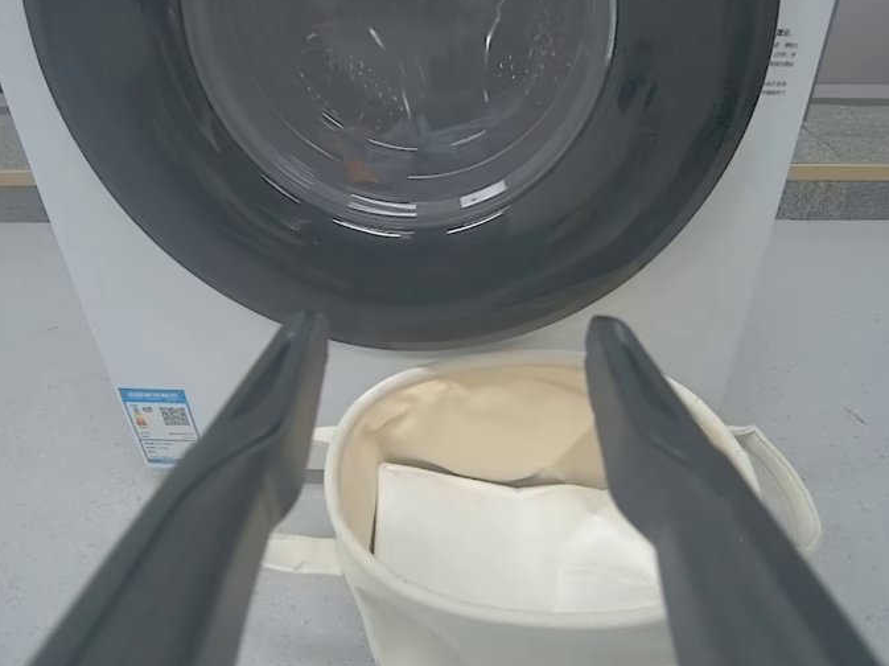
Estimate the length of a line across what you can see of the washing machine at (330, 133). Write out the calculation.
Physical size ≈ 58.8 cm
Edge pixels: (19, 133), (797, 133)
Size in the image = 797 - 19 = 778 px
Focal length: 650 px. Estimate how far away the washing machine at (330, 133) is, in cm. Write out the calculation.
Depth = focal length · physical size / size in the image = 650 · 58.8 / 778 = 49.1 cm
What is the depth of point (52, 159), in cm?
49.5
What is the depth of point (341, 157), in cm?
53.6
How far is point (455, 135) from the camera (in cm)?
52.4
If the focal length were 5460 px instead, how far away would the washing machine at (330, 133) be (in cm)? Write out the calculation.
Depth = focal length · physical size / size in the image = 5460 · 58.8 / 778 = 412.7 cm
